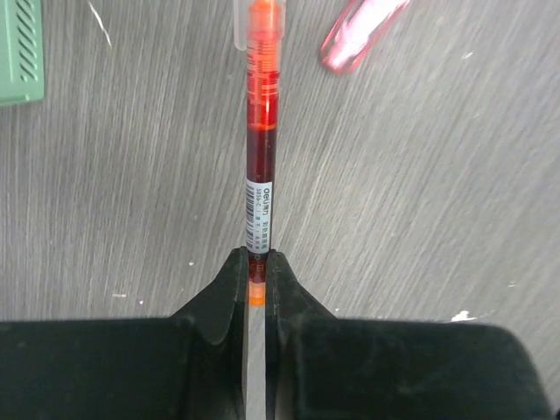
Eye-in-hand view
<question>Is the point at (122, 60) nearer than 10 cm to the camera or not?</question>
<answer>no</answer>
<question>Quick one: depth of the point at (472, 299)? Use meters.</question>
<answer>0.254 m, roughly.</answer>
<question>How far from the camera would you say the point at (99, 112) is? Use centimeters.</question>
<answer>22.9 cm or so.</answer>
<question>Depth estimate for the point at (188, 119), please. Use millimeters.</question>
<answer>About 226 mm from the camera.</answer>
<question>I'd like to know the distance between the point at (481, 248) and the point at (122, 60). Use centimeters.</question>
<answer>I get 24.6 cm.</answer>
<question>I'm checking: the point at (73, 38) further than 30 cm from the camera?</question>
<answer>no</answer>
